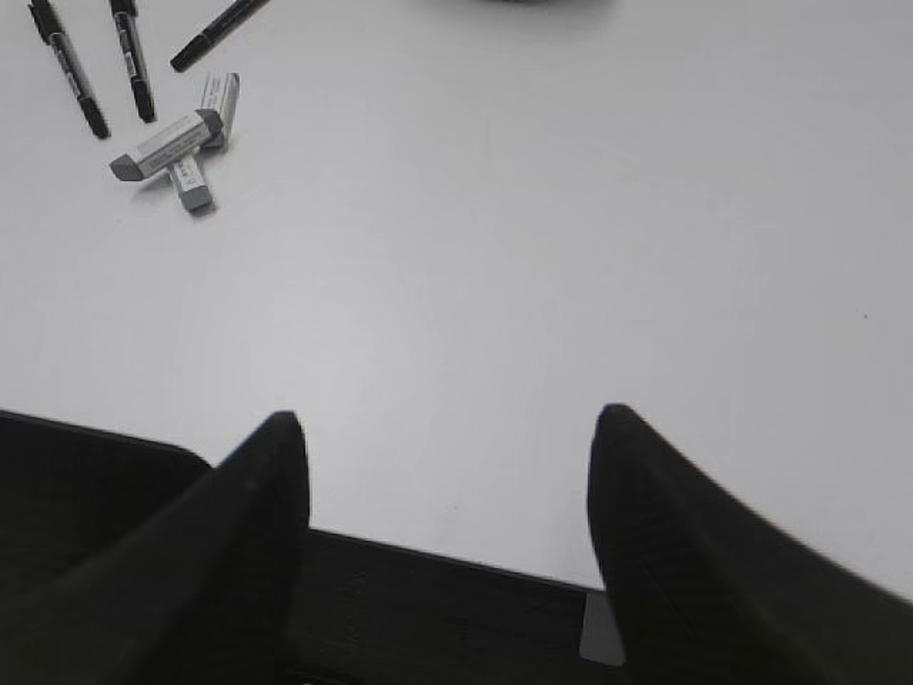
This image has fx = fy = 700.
Which half of the photo, right or left, would you crop off to keep the eraser at (201, 124)? Format: JSON
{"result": "right"}
Would a rule saying the gripper must be to the left of the slim black pen at (217, 29), in the camera's view, be satisfied? Format: JSON
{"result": "no"}
In the picture, is moving to the slim black pen at (217, 29) from the centre a move towards or away from the right edge? Format: JSON
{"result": "away from"}
